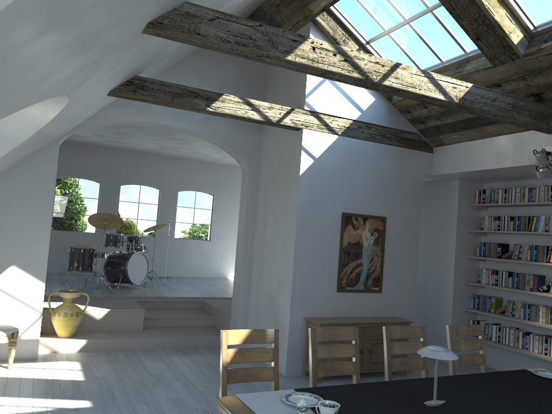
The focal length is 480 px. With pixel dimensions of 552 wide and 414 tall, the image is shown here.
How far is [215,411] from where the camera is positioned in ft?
15.0

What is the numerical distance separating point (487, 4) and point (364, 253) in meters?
3.28

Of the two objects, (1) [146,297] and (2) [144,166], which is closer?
(1) [146,297]

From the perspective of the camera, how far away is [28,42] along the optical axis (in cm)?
216

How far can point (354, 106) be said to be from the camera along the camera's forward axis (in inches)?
253

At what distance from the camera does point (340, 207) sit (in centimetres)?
629

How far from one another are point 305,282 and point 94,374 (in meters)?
2.68

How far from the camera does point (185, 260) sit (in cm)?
1191

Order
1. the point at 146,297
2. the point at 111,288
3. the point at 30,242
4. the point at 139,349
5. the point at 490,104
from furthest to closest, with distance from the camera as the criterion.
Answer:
the point at 111,288 > the point at 146,297 > the point at 139,349 > the point at 30,242 > the point at 490,104

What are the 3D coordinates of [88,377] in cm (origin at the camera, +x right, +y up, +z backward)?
(-208, -188, -529)

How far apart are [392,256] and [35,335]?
15.4 ft

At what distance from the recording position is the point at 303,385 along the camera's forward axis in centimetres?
558

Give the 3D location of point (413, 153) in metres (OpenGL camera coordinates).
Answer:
(1.98, 0.77, -6.87)

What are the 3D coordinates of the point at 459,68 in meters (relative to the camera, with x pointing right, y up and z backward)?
(2.16, 1.64, -5.64)

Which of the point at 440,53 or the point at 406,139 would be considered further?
the point at 406,139

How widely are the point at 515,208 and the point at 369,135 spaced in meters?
2.46

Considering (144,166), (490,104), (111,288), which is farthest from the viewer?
(144,166)

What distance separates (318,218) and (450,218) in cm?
244

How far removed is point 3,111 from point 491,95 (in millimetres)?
4275

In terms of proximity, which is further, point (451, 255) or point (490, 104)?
point (451, 255)

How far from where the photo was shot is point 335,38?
243 inches

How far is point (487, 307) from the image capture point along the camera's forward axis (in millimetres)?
7021

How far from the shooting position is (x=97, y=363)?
5845 mm
